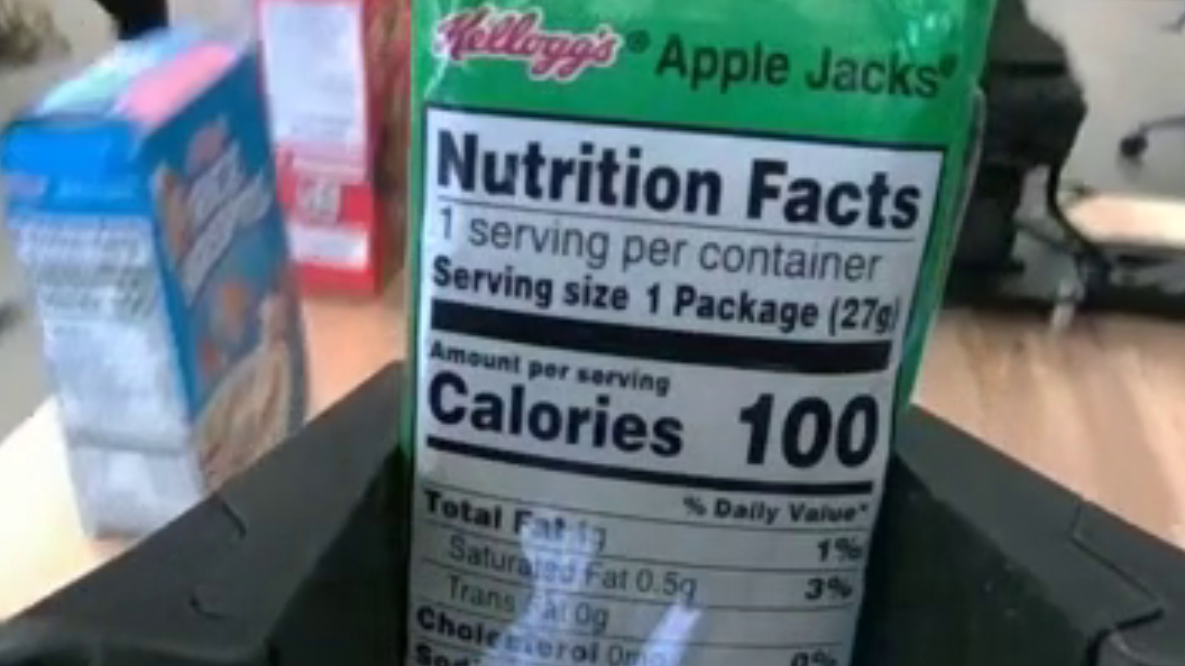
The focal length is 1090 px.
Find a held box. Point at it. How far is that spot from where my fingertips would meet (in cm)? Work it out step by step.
Where the fingertips would meet: at (626, 415), depth ≈ 11.0 cm
Held box: at (685, 284), depth ≈ 7.7 cm
Forward = object depth - fingertip depth = 7.7 - 11.0 = -3.3 cm
Right of the fingertips ≈ 0.1 cm
Down from the fingertips ≈ -1.5 cm
Distance = √(forward² + right² + down²) = √((-3.3)² + 0.1² + (-1.5)²) = 3.6 cm
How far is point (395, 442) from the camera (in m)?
0.09
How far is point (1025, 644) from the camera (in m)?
0.07
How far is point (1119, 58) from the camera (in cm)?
352.0
